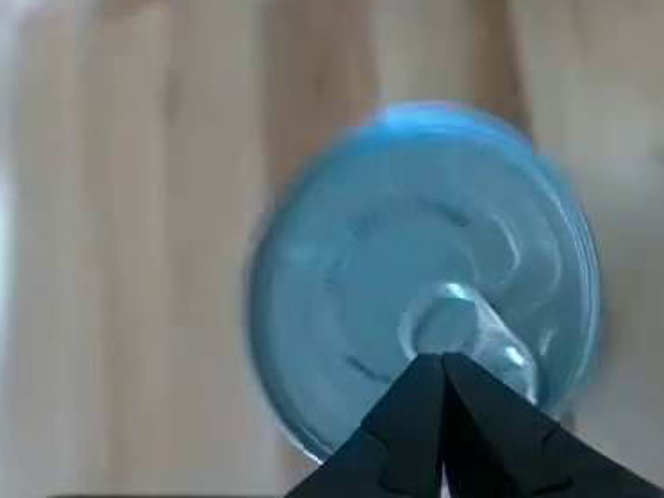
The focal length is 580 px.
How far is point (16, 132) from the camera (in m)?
0.247
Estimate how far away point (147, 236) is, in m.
0.208
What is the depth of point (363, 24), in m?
0.184
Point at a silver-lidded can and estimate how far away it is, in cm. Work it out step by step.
Location: (427, 249)
Edge pixels: (247, 303), (590, 238)
Span in pixels = sqrt((590 - 247)**2 + (303 - 238)**2) = 349 px
True span ~ 8.6 cm
Distance = focal length * true span / span in pixels = 580 * 8.6 / 349 = 14.3 cm
